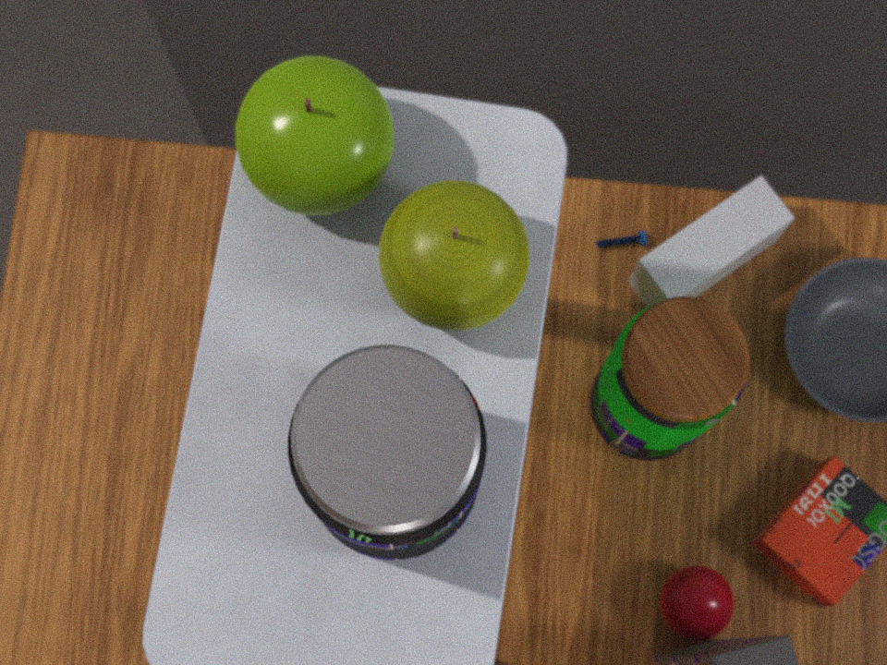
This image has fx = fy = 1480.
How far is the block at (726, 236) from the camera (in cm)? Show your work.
Real size: about 10.2 cm
Opposite edges: (639, 297), (780, 200)
Size in the image = sqrt((780 - 639)^2 + (297 - 200)^2) = 171 px
Distance from the camera = focal length * real size / size in the image = 1480 * 10.2 / 171 = 88.3 cm
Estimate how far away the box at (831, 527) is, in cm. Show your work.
Real size: about 7.1 cm
Opposite edges: (789, 577), (869, 485)
Size in the image = sqrt((869 - 789)^2 + (577 - 485)^2) = 122 px
Distance from the camera = focal length * real size / size in the image = 1480 * 7.1 / 122 = 86.1 cm
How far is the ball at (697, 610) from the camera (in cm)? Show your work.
Real size: about 4.2 cm
Opposite edges: (697, 565), (697, 639)
Size in the image = 639 - 565 = 74 px
Distance from the camera = focal length * real size / size in the image = 1480 * 4.2 / 74 = 84.0 cm
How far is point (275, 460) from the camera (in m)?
0.63
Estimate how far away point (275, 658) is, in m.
0.61
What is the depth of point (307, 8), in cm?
126.2
